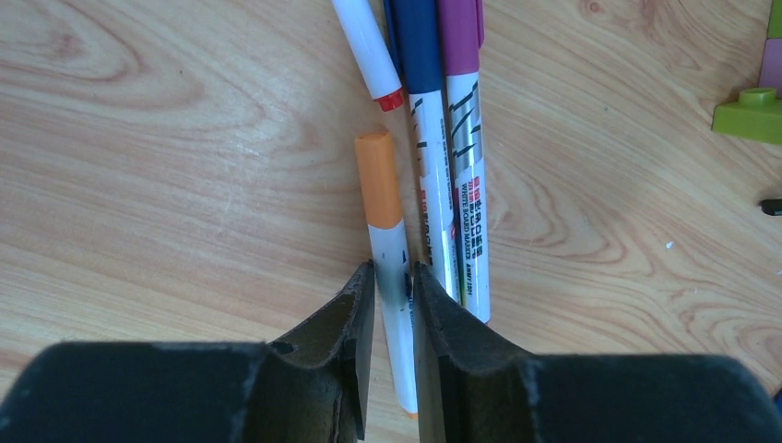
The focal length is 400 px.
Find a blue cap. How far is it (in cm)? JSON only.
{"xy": [411, 65], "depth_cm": 11.6}
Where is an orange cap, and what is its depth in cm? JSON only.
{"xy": [373, 143], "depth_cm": 12.2}
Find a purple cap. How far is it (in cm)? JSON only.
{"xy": [460, 59], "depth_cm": 11.6}
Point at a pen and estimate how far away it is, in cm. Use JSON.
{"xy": [427, 115], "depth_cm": 12.2}
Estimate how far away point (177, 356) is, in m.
0.03
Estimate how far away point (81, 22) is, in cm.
11.0
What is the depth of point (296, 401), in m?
0.04
